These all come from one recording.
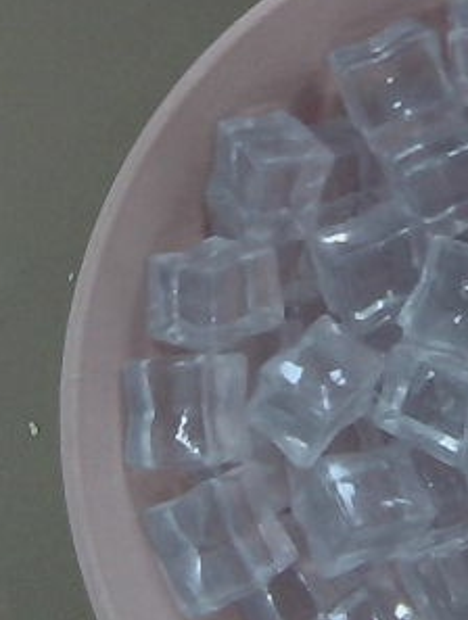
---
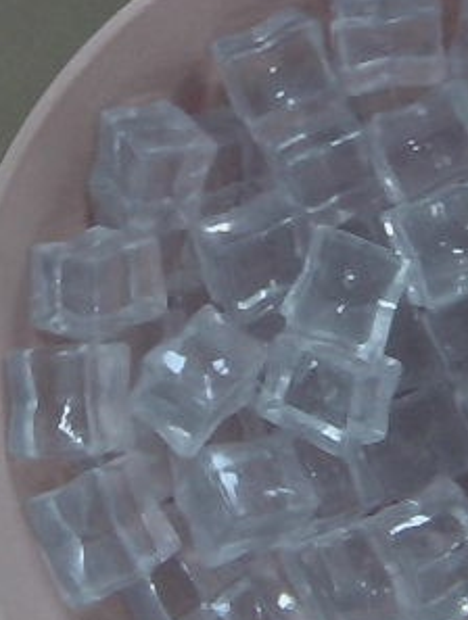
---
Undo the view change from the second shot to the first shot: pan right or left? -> right
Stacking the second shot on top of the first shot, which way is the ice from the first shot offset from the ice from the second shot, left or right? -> right
